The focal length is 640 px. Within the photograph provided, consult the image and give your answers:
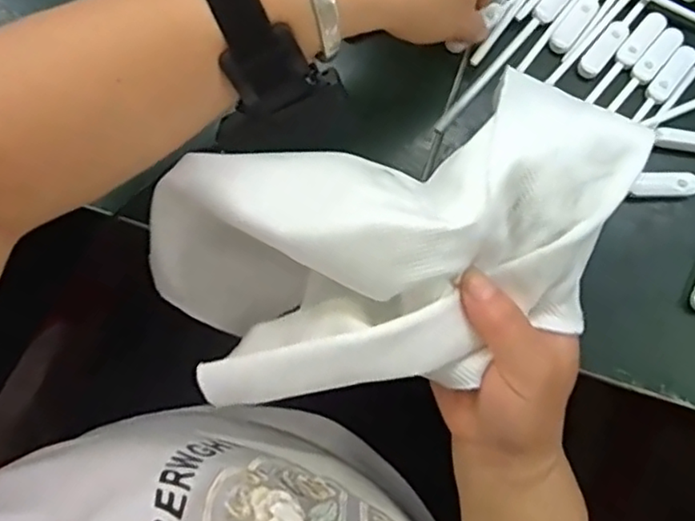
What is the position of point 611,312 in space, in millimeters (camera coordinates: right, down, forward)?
(154, 30, 360)

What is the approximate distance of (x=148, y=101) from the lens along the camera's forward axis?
0.286 meters

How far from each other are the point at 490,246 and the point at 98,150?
0.182 m

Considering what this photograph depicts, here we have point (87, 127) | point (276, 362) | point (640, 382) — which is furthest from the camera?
point (640, 382)

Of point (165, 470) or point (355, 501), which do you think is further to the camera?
point (355, 501)

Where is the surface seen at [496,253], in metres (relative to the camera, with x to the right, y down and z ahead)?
(0.074, -0.004, 0.311)

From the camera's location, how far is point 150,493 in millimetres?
282

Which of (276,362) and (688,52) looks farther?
(688,52)

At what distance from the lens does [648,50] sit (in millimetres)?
374

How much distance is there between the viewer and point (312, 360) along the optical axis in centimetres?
30.9

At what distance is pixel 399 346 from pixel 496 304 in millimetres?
49

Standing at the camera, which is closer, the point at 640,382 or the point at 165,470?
the point at 165,470

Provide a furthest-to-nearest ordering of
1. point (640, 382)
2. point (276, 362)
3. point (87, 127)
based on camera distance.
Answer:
1. point (640, 382)
2. point (276, 362)
3. point (87, 127)

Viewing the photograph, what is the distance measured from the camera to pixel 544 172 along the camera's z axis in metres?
0.293

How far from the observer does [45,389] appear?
696mm

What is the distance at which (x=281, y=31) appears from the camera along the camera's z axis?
0.283m

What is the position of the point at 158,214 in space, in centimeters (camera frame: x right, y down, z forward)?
(-9.5, -2.6, 34.9)

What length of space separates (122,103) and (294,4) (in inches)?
3.32

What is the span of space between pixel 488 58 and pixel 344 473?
26.2cm

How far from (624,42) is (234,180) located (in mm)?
257

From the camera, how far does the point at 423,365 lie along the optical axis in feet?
1.027

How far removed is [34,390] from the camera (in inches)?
27.30

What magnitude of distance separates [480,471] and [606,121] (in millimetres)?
191
